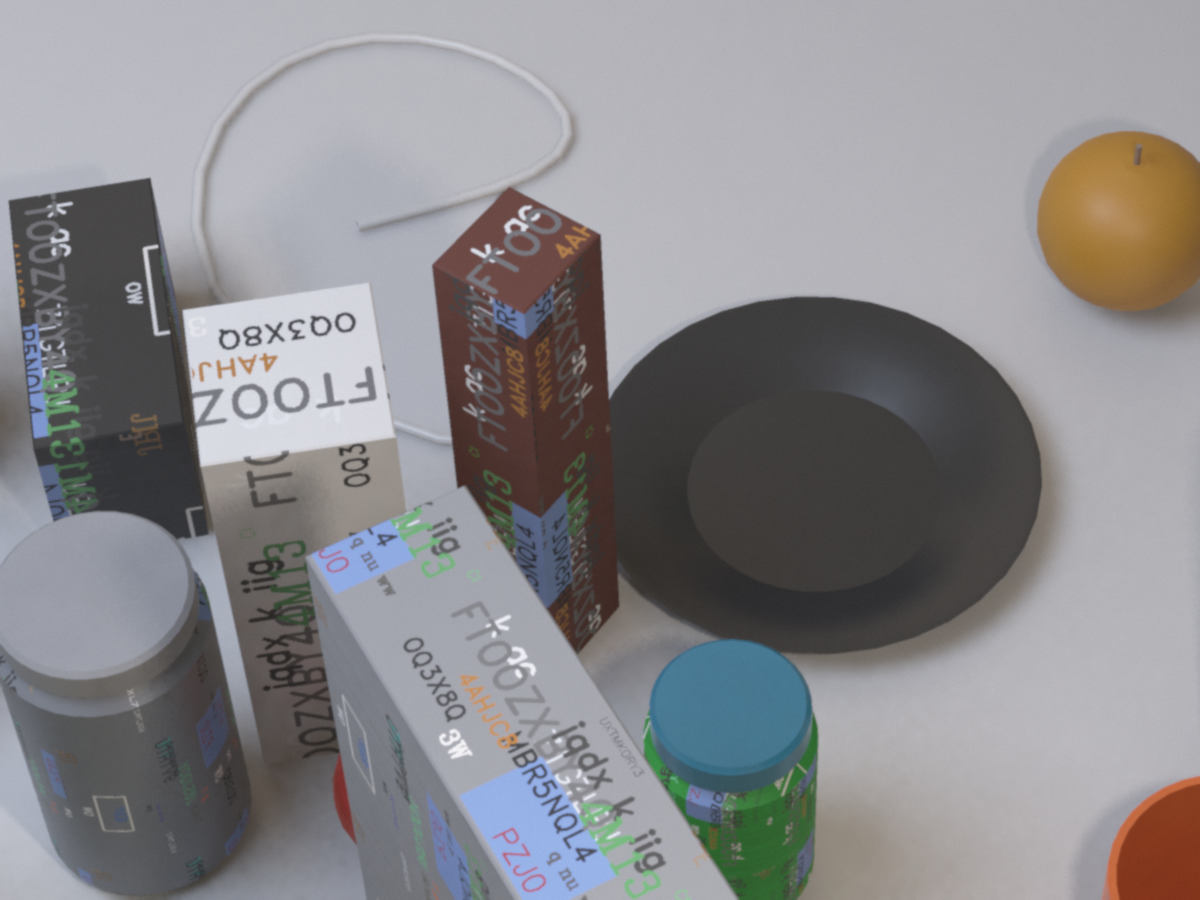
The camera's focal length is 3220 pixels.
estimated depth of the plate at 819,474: 129 cm
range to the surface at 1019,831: 119 cm
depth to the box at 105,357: 125 cm
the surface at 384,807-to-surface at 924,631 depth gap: 27 cm
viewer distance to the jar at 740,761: 109 cm
